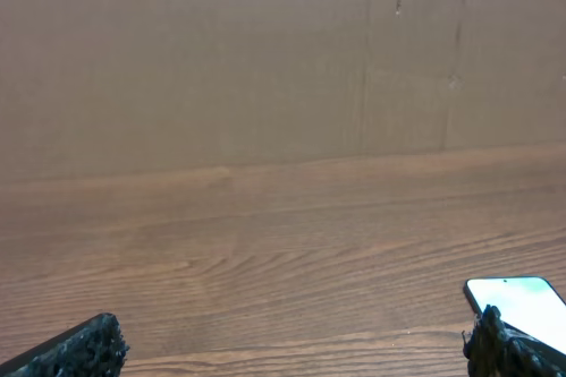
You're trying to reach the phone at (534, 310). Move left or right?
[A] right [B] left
A
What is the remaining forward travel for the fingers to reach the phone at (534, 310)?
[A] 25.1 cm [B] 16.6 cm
B
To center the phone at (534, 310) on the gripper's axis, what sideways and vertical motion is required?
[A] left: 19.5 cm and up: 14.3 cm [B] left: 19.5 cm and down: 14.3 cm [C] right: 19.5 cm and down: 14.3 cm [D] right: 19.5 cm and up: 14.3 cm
C
